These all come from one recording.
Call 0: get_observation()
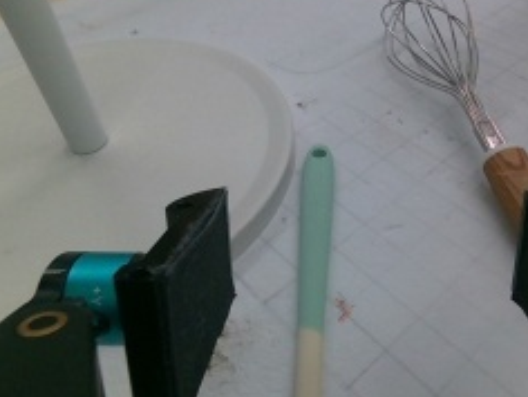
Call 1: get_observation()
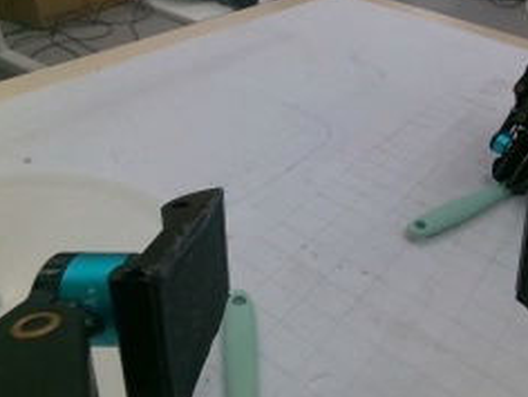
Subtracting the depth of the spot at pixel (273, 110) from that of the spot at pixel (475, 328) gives -0.176 metres.
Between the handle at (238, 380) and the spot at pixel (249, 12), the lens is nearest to the handle at (238, 380).
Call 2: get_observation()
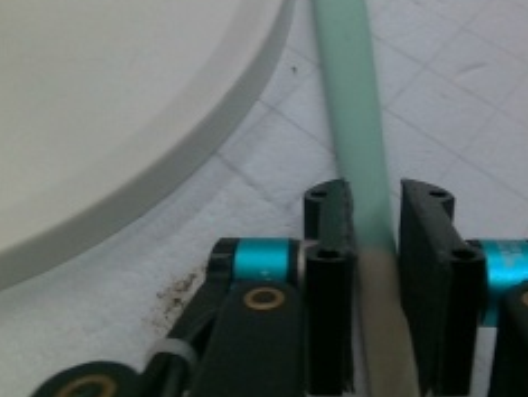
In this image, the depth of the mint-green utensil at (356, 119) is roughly 0.126 metres.
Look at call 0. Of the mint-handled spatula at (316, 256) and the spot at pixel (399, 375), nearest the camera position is the spot at pixel (399, 375).
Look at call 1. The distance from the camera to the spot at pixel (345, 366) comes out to 0.226 metres.
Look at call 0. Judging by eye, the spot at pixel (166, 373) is 0.076 metres from the camera.
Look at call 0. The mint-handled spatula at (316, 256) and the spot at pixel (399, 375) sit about 0.059 metres from each other.
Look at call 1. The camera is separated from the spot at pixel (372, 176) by 0.346 metres.
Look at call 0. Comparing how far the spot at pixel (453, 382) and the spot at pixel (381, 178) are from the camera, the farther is the spot at pixel (381, 178).
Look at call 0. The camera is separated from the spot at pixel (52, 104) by 0.236 metres.
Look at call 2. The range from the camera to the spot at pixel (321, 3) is 0.146 metres.
